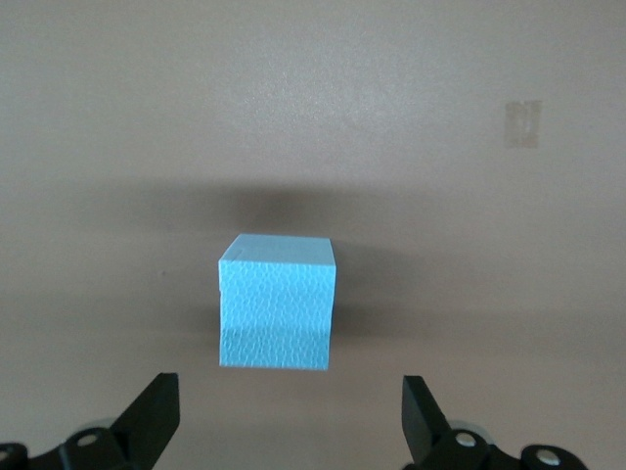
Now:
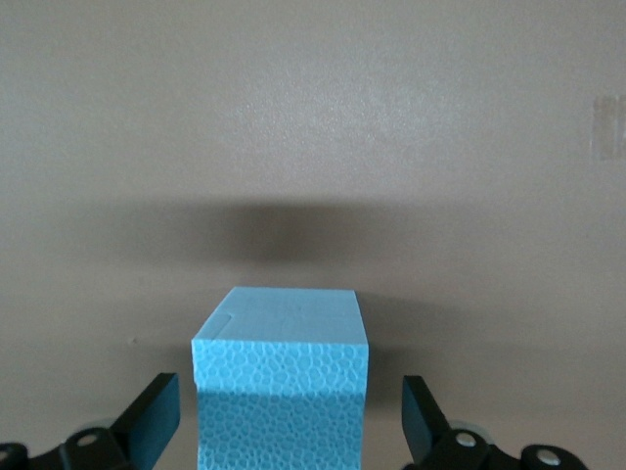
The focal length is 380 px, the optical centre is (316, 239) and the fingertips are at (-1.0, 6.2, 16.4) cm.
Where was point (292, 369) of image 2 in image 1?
[285, 281]
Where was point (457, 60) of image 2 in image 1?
[409, 69]
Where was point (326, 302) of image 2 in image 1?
[308, 245]
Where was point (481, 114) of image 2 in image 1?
[426, 110]
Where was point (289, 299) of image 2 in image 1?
[281, 241]
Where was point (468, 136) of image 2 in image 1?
[415, 126]
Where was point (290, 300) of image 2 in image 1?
[282, 242]
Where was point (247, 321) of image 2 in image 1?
[254, 252]
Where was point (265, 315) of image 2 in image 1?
[266, 249]
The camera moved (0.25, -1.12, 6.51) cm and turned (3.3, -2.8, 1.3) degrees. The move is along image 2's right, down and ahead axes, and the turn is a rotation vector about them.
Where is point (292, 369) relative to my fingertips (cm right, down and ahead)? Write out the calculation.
Match in image 1: (285, 281)
Lens distortion: small
Without the rotation = (285, 281) rotated by (-3.3, 2.8, -1.3) degrees = (305, 304)
Shift in y = 304 - 369 = -65 px
Pixels from centre = 304 - 239 = 65 px
Depth = (focal length * move down - pixels from centre * move ahead) / shift = (380 * (-1.12) - 65 * 6.51) / (-65) = (-425.6 - 423.15) / (-65) = -848.75 / (-65) = 13.1 cm
Right of the camera = (x - centre x) * depth / focal length = (292 - 316) * 13.1 / 380 = -0.8 cm
Down from the camera = (y - centre y) * depth / focal length = (369 - 239) * 13.1 / 380 = 4.5 cm
Offset = (right, down, depth) - fingertips = (-0.8, 4.5, 13.1) - (-1.0, 6.2, 16.4) = (0.2, -1.7, -3.3) cm
Would the fingertips close on that exact spot? no
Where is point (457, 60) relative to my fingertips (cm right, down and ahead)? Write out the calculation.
Match in image 1: (409, 69)
Lens distortion: small
Without the rotation = (409, 69) rotated by (-3.3, 2.8, -1.3) degrees = (423, 90)
Shift in x = 423 - 457 = -34 px
Pixels from centre = 423 - 316 = 107 px
Depth = (focal length * move right - pixels from centre * move ahead) / shift = (380 * 0.25 - 107 * 6.51) / (-34) = (95 - 696.57) / (-34) = -601.57 / (-34) = 17.7 cm
Right of the camera = (x - centre x) * depth / focal length = (457 - 316) * 17.7 / 380 = 6.6 cm
Down from the camera = (y - centre y) * depth / focal length = (60 - 239) * 17.7 / 380 = -8.3 cm
Offset = (right, down, depth) - fingertips = (6.6, -8.3, 17.7) - (-1.0, 6.2, 16.4) = (7.6, -14.5, 1.3) cm
Would the fingertips close on that exact spot? no
